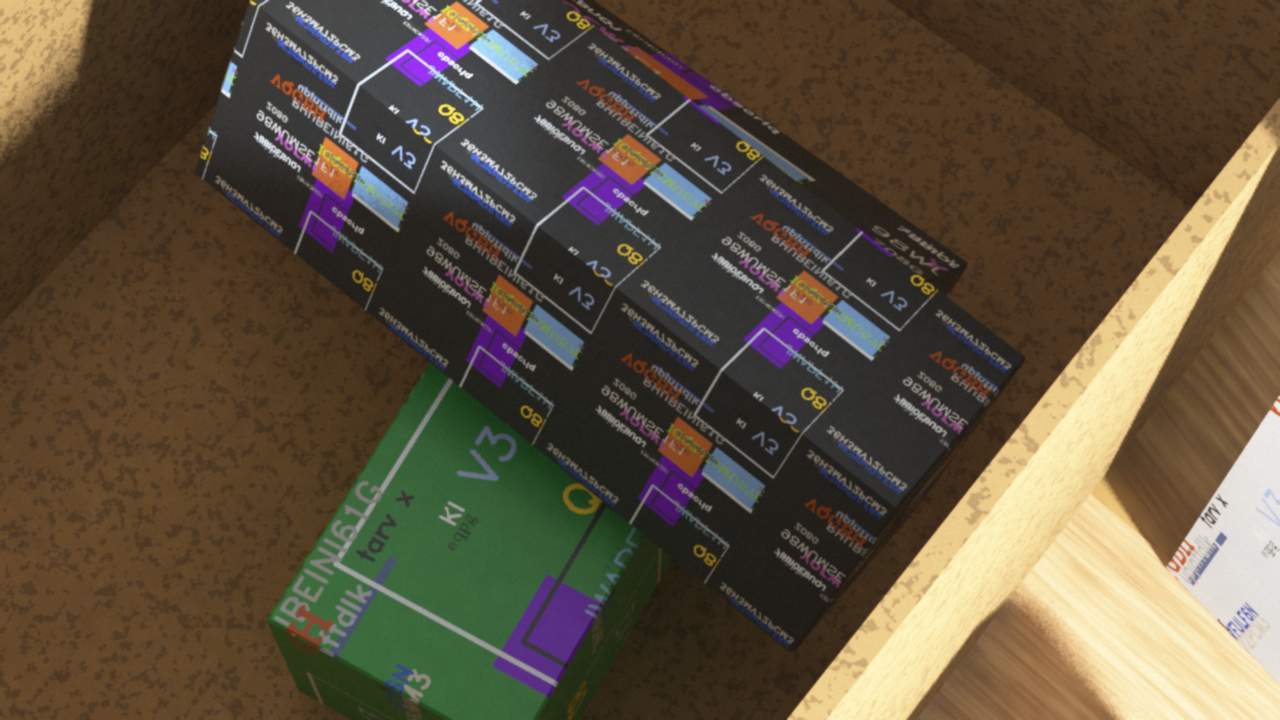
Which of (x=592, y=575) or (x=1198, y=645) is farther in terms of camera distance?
(x=1198, y=645)

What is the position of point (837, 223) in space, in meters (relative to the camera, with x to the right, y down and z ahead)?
(0.051, -0.036, 0.655)

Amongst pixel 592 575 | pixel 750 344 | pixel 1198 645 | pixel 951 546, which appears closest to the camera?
pixel 951 546

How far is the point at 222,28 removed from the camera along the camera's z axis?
0.775 m

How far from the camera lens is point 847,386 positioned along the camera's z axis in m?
0.618

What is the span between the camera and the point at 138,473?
0.756m

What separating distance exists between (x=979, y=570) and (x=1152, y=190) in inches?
9.47

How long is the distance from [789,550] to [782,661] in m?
0.117

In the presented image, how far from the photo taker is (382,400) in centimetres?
76.5

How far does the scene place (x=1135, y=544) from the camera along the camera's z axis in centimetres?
75.2

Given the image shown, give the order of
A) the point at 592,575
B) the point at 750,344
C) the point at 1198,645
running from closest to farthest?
the point at 750,344 < the point at 592,575 < the point at 1198,645

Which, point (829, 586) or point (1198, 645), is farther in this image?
point (1198, 645)

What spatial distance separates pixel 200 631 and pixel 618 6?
24.4 cm

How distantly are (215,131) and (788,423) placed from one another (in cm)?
17.7

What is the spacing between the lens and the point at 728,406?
612 mm

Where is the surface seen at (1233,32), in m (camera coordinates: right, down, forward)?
(0.166, -0.092, 0.704)

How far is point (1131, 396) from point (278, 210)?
0.753 ft

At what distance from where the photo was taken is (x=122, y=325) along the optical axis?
774mm

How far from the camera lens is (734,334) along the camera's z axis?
616 millimetres

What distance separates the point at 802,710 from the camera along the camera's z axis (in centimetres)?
50.8

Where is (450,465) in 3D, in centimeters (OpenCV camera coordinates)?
(-5.1, 2.9, 68.0)

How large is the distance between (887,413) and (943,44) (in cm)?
23.1
